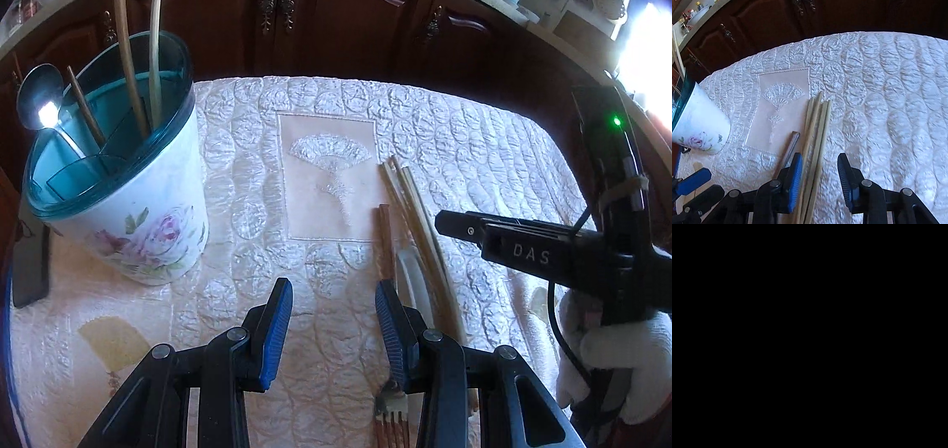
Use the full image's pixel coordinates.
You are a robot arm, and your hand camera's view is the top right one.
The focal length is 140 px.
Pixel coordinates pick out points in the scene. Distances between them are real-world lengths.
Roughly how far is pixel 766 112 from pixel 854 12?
53.5 centimetres

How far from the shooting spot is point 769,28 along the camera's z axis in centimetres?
54.5

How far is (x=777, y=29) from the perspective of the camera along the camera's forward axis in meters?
0.55

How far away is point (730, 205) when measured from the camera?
5.5 cm

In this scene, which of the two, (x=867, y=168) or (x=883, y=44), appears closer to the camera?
(x=867, y=168)

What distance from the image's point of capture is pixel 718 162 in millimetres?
198

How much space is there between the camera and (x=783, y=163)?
15.8 centimetres

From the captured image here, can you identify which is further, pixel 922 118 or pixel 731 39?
pixel 731 39

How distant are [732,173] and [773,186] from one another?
0.15 m

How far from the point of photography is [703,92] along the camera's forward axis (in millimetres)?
185

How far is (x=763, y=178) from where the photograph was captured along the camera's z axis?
15.8cm

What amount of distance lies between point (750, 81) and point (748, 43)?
53.0 centimetres

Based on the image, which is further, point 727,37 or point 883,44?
point 727,37

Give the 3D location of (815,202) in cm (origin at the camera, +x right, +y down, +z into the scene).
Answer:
(0.5, 9.5, 12.3)

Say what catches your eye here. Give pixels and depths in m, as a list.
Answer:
- quilted white cloth [904, 109]: 0.141 m

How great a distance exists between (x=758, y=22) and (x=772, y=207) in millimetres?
694

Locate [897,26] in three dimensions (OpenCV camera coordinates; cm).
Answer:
(38.0, -39.6, 43.2)

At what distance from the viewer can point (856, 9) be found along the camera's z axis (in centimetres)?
42.6
